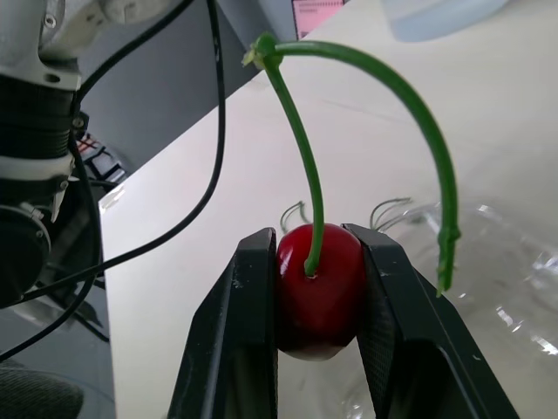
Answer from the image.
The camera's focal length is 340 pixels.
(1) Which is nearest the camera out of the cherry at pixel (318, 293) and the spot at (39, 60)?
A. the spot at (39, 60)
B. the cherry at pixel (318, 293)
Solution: B. the cherry at pixel (318, 293)
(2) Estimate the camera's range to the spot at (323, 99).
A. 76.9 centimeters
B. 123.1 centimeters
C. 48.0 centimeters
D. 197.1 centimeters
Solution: C. 48.0 centimeters
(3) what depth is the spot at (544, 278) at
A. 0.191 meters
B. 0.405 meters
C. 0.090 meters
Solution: A. 0.191 meters
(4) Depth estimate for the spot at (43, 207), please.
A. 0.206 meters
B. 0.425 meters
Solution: A. 0.206 meters
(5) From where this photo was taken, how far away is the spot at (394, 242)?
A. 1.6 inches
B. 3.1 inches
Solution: B. 3.1 inches
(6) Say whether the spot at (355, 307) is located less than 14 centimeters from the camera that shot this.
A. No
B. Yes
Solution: B. Yes
